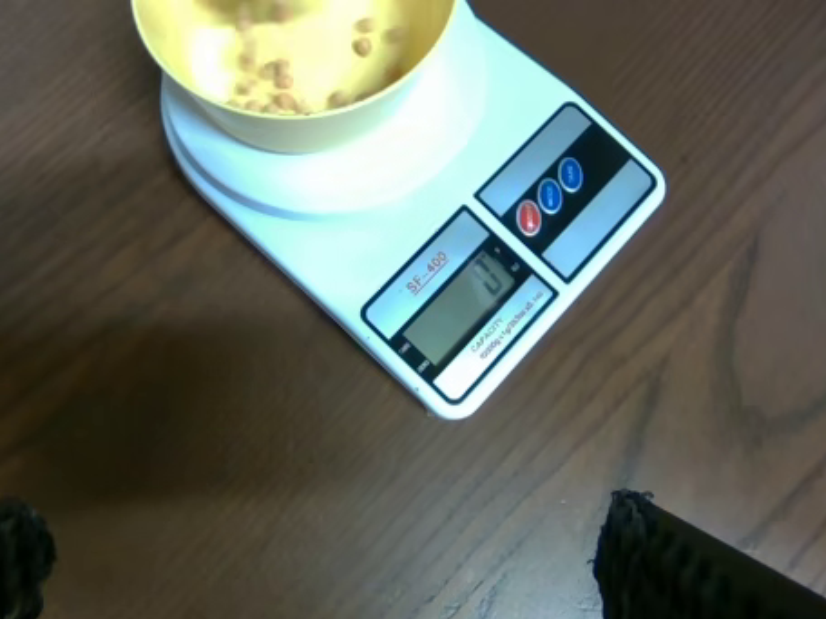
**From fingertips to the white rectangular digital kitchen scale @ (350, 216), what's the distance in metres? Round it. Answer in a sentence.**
The distance from the fingertips to the white rectangular digital kitchen scale @ (350, 216) is 0.17 m.

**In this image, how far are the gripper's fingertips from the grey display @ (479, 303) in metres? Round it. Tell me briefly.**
Distance from the fingertips to the grey display @ (479, 303): 0.17 m.

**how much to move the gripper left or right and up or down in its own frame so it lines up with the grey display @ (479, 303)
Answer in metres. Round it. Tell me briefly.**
Shift 0.06 m right and 0.03 m down.

